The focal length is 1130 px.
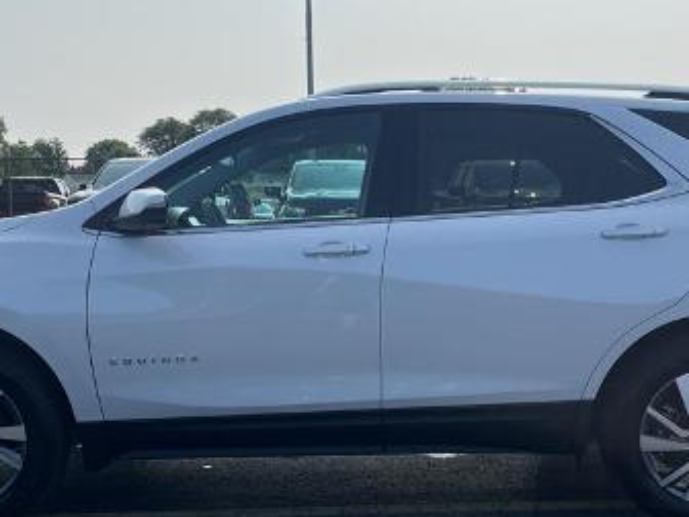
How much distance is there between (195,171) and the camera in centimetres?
508

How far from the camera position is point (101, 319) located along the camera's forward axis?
15.9ft

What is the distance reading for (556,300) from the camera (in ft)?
15.8

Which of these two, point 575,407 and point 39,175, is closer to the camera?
point 575,407

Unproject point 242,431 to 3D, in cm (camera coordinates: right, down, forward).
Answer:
(-44, 75, 489)

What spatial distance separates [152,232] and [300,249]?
648 millimetres

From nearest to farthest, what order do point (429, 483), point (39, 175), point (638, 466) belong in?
1. point (638, 466)
2. point (429, 483)
3. point (39, 175)

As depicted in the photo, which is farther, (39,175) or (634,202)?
(39,175)

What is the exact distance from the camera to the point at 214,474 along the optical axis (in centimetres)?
600

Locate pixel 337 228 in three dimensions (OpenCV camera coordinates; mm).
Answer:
(-31, -129, 4908)

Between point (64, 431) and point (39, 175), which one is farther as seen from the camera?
point (39, 175)

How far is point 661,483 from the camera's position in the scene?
16.2 ft

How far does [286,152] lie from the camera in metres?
5.17

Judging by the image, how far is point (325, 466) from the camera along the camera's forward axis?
617 cm

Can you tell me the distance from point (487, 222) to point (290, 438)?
1273 millimetres

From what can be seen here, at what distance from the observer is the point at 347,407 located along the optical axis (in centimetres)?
487

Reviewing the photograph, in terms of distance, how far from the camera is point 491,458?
6345 millimetres

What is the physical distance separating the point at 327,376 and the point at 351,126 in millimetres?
1147

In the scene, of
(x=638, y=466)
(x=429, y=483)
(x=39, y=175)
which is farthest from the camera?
(x=39, y=175)

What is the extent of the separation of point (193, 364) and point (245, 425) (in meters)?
0.35

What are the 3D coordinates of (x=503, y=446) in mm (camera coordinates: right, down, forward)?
(699, 825, 4939)

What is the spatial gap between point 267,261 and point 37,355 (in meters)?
1.09

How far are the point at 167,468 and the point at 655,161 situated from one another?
9.98 ft
